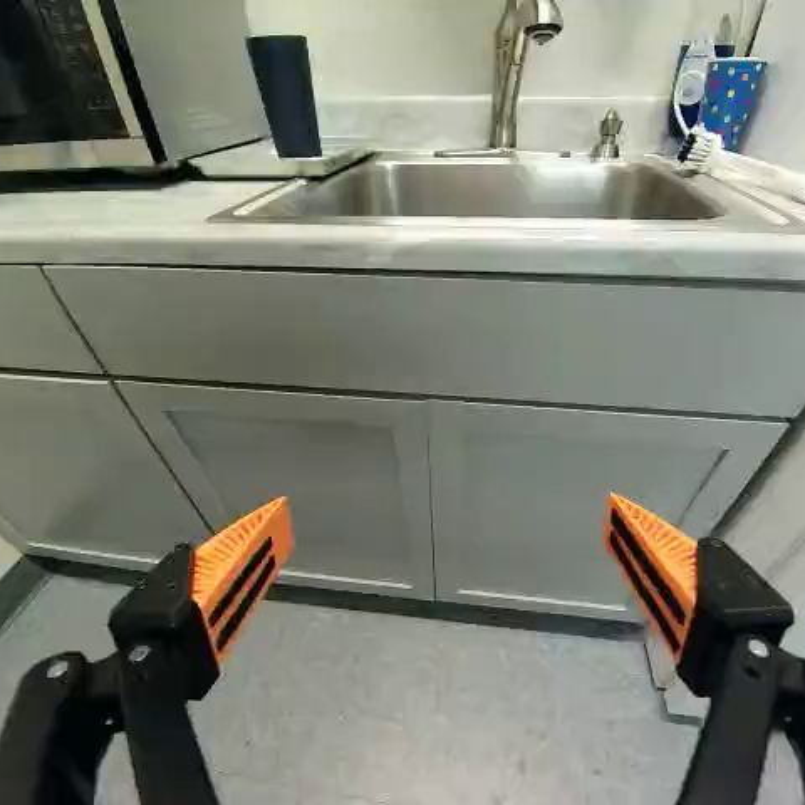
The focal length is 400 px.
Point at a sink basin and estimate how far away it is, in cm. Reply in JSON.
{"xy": [383, 188], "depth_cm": 76.3}
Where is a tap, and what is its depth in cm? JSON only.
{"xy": [527, 20], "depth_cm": 65.2}
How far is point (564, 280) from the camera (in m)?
0.40
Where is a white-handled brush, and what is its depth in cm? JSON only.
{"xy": [703, 151], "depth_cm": 57.2}
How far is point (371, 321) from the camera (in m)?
0.45
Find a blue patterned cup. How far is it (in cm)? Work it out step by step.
Location: (733, 84)
Edges: (705, 93), (753, 107)
Size in pixels = sqrt((753 - 705)**2 + (107 - 93)**2) = 50 px
Physical size ~ 8.1 cm
Distance = focal length * physical size / size in pixels = 400 * 8.1 / 50 = 64.8 cm
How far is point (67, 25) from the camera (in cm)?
44.6
